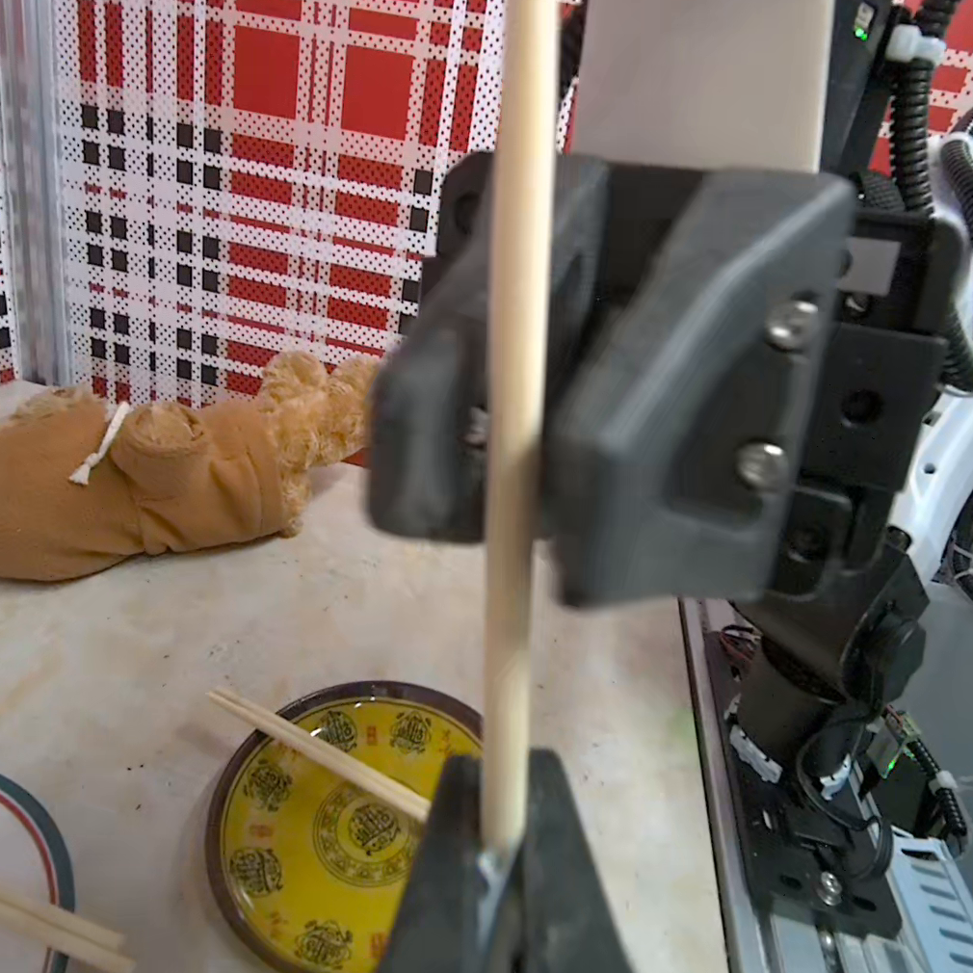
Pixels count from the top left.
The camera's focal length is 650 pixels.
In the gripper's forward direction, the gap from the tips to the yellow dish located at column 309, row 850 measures 0.118m.
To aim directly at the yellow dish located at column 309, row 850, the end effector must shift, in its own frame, down.
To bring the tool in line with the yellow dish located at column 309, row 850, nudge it left.
